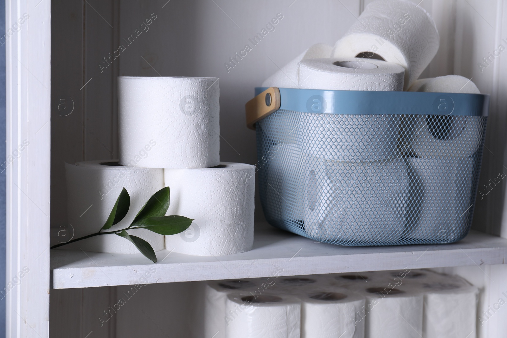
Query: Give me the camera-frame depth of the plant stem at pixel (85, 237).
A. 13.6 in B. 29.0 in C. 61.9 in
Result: B
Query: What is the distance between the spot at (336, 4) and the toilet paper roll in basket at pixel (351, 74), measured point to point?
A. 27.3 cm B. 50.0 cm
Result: A
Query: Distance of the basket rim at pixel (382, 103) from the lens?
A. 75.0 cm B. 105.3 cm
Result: A
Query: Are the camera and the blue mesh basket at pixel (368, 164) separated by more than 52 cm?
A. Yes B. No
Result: A
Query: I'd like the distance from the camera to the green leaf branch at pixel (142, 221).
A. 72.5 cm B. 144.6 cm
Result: A
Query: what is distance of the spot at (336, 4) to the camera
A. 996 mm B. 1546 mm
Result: A
